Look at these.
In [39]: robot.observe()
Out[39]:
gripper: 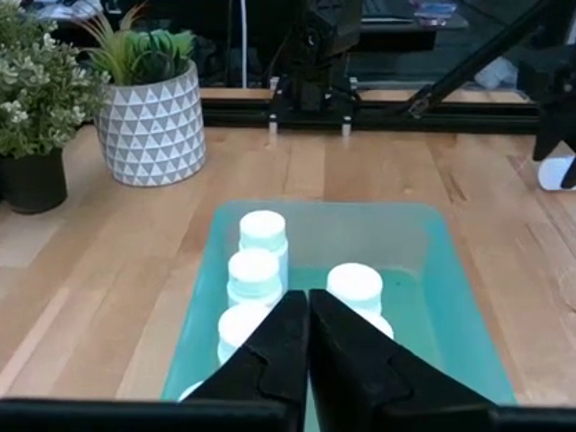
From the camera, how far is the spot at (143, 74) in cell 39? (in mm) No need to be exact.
Somewhere near 491 millimeters.
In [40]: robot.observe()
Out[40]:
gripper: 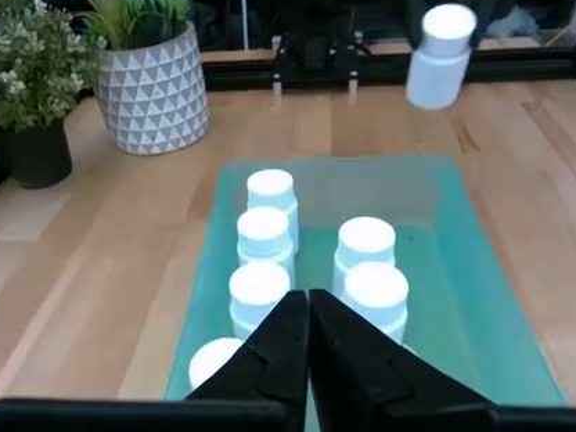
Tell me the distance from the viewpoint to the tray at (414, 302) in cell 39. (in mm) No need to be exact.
Around 388 millimeters.
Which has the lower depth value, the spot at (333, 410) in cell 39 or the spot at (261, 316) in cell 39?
The closer one is the spot at (333, 410) in cell 39.
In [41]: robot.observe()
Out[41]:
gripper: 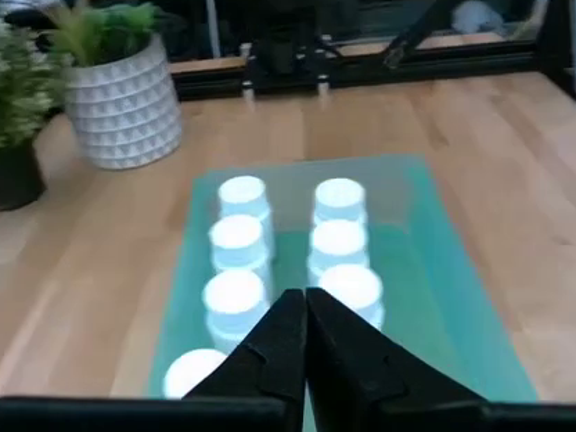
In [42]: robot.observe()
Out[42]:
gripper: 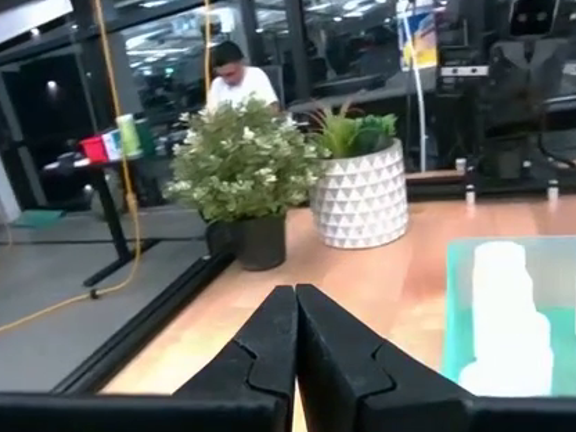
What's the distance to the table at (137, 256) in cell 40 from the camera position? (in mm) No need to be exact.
Around 397 millimeters.
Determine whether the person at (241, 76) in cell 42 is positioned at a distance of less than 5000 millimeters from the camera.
Yes
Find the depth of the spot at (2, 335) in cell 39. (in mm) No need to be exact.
Around 345 millimeters.
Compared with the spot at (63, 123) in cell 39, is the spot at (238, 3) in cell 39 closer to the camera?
No
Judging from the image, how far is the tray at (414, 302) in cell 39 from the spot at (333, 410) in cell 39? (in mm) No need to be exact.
approx 327 millimeters
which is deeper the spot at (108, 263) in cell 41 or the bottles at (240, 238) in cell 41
That's the spot at (108, 263) in cell 41.
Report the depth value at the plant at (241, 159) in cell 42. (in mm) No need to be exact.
It's roughly 514 millimeters from the lens.
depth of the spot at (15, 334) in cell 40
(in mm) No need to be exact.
I'd say 329 millimeters.
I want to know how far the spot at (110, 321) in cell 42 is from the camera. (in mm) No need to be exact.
Its depth is about 2437 millimeters.
